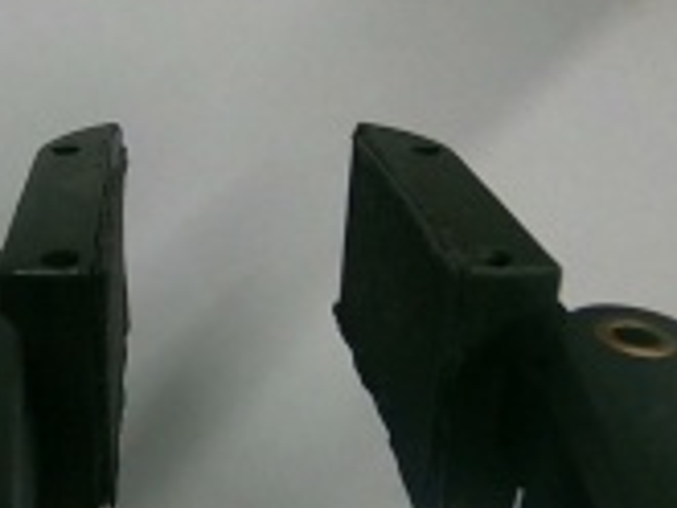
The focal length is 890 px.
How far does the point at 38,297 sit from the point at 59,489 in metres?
0.02

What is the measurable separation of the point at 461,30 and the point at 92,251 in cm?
12.2

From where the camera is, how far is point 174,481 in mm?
119

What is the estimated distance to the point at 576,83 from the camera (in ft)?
0.61

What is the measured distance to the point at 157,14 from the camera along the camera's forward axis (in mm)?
158

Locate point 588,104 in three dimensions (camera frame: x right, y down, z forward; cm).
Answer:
(4.7, -2.9, 18.3)

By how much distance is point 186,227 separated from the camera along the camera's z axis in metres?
0.14

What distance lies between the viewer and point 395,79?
16.9 centimetres

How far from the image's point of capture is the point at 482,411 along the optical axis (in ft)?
0.28

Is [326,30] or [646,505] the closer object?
[646,505]

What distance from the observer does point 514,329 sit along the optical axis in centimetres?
8.3

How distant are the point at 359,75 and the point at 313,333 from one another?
0.177 ft

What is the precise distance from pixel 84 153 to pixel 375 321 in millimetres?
38

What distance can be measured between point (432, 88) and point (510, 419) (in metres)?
0.10

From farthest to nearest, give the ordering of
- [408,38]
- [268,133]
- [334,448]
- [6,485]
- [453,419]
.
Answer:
1. [408,38]
2. [268,133]
3. [334,448]
4. [453,419]
5. [6,485]

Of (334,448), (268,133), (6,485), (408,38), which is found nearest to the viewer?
(6,485)

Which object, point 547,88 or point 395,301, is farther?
point 547,88

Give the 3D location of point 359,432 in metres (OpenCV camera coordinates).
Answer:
(0.002, 0.026, 0.133)

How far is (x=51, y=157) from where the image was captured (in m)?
0.10

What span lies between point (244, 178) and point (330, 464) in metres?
0.05

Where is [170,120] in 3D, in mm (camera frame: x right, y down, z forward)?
(-28, -22, 147)

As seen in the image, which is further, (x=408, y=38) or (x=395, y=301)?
(x=408, y=38)

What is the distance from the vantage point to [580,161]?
0.17 metres
